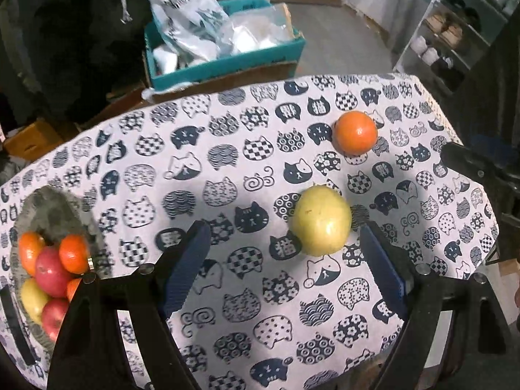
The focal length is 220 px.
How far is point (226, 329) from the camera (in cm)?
18.2
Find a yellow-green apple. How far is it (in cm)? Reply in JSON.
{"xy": [322, 225], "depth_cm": 21.3}
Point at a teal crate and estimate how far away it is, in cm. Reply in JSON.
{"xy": [227, 60], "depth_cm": 39.8}
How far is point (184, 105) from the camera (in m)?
0.286
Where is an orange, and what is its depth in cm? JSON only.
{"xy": [356, 132], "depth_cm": 28.7}
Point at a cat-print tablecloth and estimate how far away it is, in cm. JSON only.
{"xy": [227, 151], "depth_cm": 28.7}
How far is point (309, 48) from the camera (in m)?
1.063
